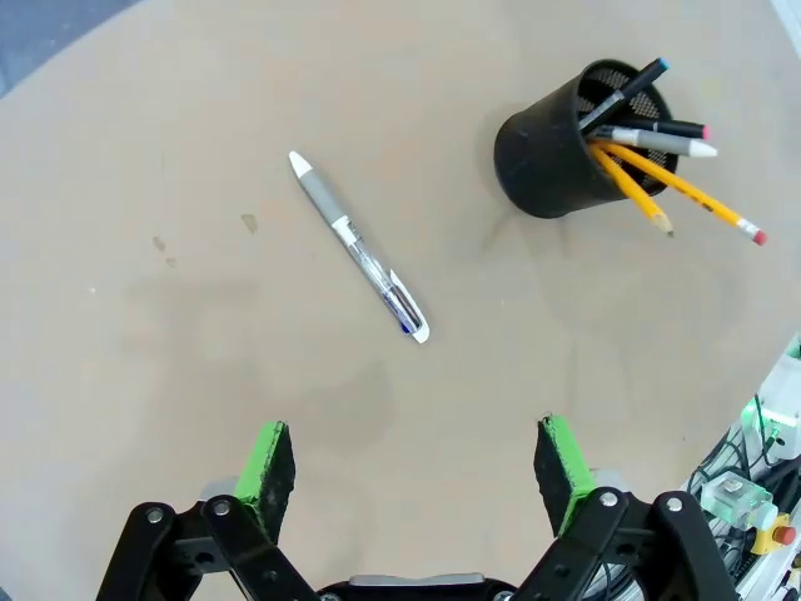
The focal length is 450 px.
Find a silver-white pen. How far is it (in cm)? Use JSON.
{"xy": [359, 248], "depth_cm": 27.4}
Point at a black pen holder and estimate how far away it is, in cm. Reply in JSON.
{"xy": [551, 143], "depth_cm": 23.6}
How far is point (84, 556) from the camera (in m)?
0.24
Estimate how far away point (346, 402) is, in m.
0.28
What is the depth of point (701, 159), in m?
0.36
